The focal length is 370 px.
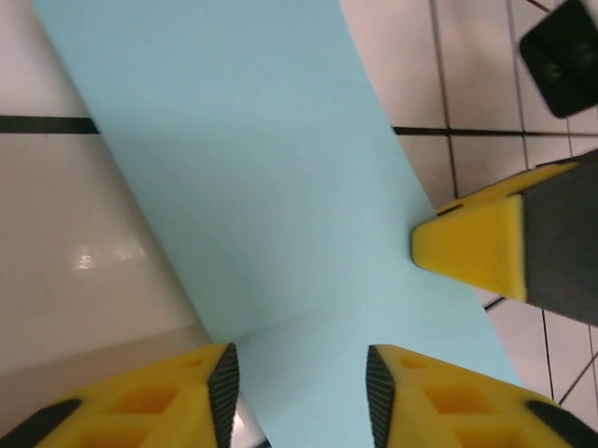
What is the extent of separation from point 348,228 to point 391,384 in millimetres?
69

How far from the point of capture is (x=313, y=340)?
0.12 m

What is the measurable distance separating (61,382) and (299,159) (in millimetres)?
90

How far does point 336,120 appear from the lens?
13.4cm

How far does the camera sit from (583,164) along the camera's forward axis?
11.5 centimetres

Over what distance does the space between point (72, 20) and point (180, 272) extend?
0.07 meters

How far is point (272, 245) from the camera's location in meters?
0.12

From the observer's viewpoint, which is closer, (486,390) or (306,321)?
(486,390)

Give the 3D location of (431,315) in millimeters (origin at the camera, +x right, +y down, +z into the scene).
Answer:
(56, 37, 153)

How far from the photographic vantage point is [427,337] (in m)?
0.15

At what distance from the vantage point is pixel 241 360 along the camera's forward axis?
4.38 inches

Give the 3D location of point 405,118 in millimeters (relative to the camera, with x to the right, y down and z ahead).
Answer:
(50, -50, 170)

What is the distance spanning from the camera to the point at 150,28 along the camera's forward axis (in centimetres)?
9.8

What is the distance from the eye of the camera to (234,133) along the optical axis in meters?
0.11

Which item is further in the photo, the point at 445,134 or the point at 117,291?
the point at 445,134

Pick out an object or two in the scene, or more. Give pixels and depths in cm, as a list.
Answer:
- paper (252, 168): 11.5 cm

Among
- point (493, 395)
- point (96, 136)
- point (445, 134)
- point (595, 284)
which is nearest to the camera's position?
point (493, 395)

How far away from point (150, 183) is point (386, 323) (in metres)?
0.10
